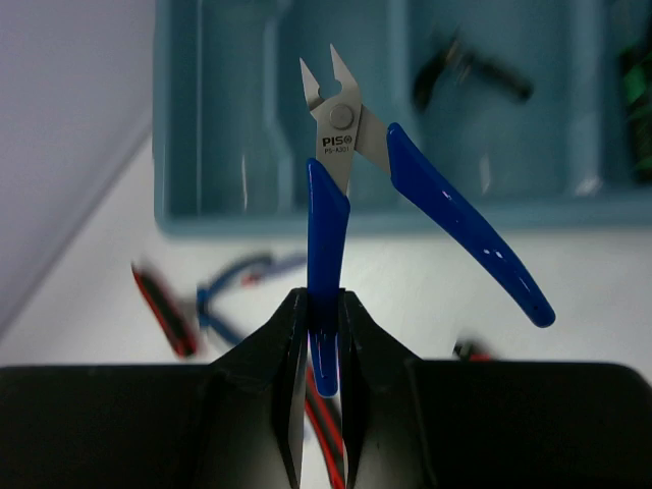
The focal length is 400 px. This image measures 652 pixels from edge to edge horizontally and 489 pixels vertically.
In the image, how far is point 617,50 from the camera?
28.5 cm

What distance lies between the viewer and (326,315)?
0.130 m

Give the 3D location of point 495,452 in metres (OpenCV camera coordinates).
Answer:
(0.013, 0.015, 0.029)

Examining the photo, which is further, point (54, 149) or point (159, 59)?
point (54, 149)

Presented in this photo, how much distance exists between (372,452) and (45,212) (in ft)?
2.243

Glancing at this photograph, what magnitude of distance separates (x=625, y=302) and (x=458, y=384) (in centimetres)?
33.7

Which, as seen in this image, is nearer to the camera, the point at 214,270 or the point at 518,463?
the point at 518,463

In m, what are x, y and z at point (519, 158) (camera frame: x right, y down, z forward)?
(0.158, -0.068, 0.320)

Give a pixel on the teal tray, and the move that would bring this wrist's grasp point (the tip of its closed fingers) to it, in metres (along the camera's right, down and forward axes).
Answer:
(224, 122), offset (-0.108, -0.153, 0.291)

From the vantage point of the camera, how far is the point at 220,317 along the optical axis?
0.477 metres

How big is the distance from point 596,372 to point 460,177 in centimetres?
32.7

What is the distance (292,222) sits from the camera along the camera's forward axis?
0.323 m

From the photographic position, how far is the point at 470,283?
1.129ft

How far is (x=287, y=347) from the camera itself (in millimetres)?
90

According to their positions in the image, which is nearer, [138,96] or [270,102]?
[270,102]

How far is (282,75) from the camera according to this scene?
368mm

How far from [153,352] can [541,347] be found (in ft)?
1.502

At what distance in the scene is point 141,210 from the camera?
0.550 metres
